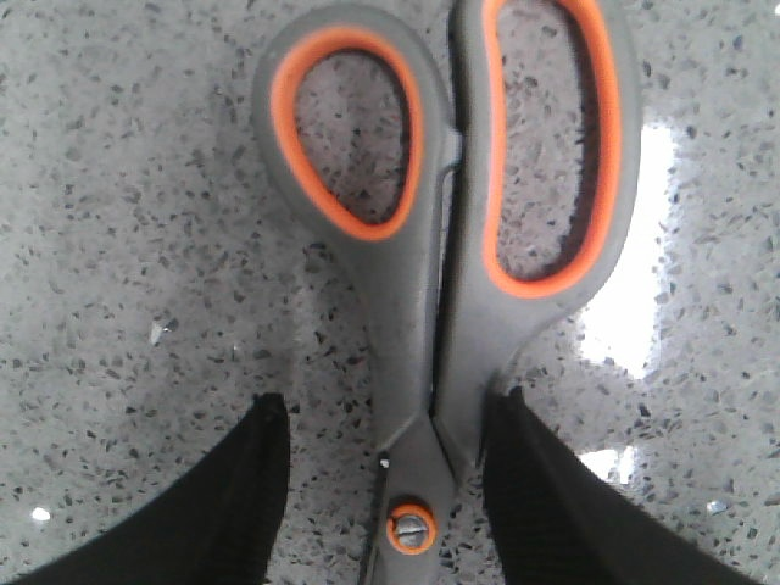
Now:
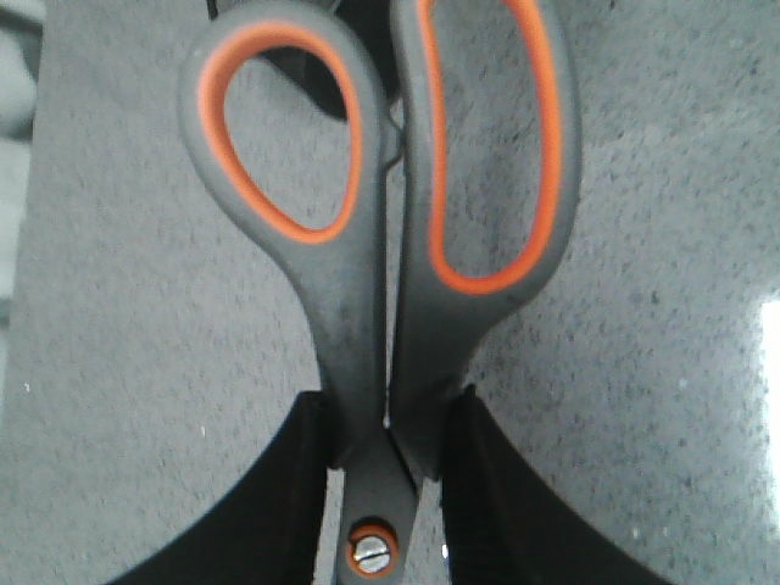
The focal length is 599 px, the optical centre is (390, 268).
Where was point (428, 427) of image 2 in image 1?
moved
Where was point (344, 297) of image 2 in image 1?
moved
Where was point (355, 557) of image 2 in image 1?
moved
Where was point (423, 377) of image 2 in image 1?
moved
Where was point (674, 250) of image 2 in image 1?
out of view
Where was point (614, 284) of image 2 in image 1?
out of view
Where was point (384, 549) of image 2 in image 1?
moved
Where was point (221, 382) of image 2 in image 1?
out of view
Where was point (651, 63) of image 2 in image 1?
out of view
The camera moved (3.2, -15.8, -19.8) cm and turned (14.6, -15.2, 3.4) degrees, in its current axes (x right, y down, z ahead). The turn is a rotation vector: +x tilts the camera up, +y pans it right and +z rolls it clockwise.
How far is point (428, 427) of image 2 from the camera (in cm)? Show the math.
In image 1: it moved, so can't triangulate
Depth by eye ≈ 11.8 cm
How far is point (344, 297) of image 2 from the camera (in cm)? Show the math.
In image 1: it moved, so can't triangulate
Depth by eye ≈ 12.1 cm
